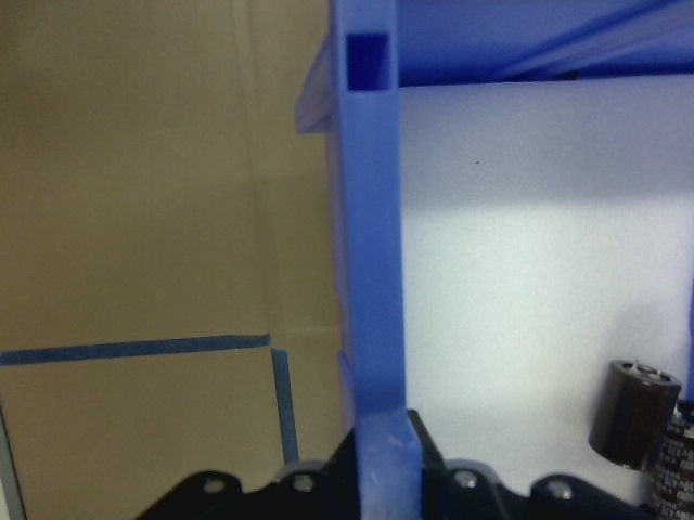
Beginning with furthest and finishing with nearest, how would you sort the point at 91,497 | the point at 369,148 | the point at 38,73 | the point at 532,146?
the point at 91,497 → the point at 38,73 → the point at 532,146 → the point at 369,148

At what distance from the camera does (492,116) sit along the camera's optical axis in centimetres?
25.4

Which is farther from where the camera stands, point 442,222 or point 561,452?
point 561,452

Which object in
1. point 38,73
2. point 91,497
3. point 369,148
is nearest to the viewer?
point 369,148

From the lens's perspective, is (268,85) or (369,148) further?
(268,85)

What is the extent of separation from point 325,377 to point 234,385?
61 millimetres

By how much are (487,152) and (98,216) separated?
23.6 cm

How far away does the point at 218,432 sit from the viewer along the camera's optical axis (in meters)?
0.340

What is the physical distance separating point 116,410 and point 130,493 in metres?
0.062

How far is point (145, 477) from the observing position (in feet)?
1.130

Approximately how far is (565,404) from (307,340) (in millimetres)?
162

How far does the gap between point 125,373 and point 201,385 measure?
0.165 feet

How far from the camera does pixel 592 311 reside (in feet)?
0.928

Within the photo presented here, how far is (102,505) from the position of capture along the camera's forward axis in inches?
13.68

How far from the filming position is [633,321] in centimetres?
28.6

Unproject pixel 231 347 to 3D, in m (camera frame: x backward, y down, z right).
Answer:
(-0.330, 0.058, -0.079)

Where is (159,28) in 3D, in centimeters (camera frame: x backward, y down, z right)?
(-29.4, -13.6, -11.3)

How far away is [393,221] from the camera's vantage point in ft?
0.341

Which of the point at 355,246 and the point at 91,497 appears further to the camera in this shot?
the point at 91,497

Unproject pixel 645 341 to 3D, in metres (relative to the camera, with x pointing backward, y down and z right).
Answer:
(-0.289, 0.048, 0.170)

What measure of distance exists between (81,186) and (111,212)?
0.023m

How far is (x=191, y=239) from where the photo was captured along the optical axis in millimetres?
317

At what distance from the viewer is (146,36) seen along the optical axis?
0.295 meters
